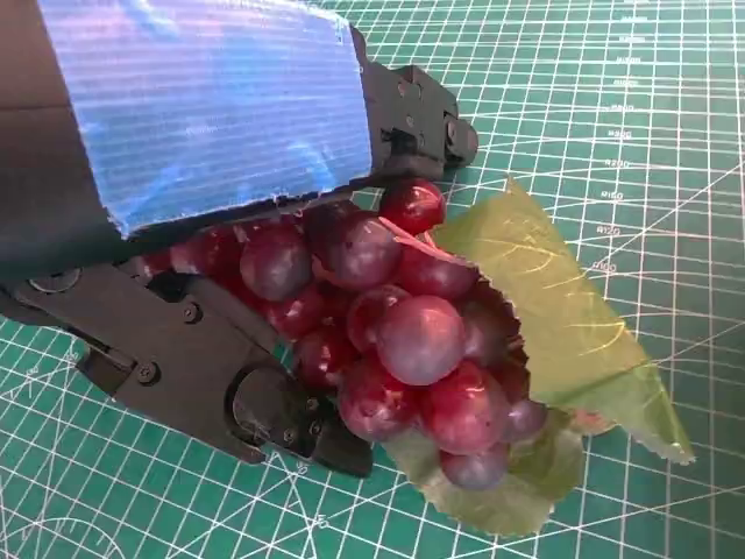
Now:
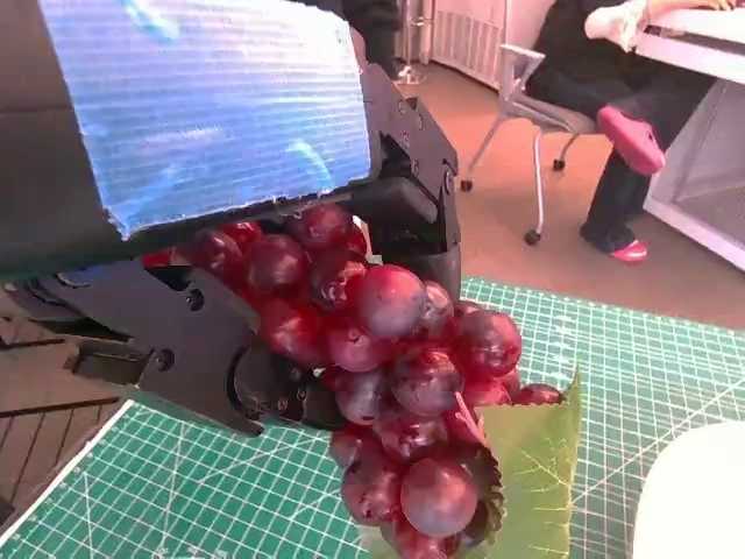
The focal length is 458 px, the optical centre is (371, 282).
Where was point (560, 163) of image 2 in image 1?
out of view
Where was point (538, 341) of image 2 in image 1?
[594, 23]
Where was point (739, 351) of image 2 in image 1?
out of view
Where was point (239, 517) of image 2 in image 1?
hidden
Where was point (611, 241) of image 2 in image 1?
out of view
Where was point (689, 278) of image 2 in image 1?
out of view
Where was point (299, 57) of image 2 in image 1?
moved
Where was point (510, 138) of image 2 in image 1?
out of view
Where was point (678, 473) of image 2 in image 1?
out of view
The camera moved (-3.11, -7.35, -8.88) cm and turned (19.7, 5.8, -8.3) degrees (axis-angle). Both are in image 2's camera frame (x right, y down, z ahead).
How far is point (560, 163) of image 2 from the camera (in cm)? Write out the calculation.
In image 1: out of view, so can't triangulate
Depth by eye ≈ 246.6 cm
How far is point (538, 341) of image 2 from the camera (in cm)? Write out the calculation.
In image 1: (594, 23)
Lens distortion: small
Corrected for the turn = (594, 23) rotated by (-19.7, -5.8, 8.3) degrees = (538, 234)
Shift in y = 234 − 341 = -107 px
Pixels from centre = 234 − 282 = -48 px
Depth = (focal length × move down − pixels from centre × move ahead) / shift = (458 × (-7.35) − (-48) × (-8.88)) / (-107) = (-3366.3 − 426.24) / (-107) = -3792.54 / (-107) = 35.4 cm
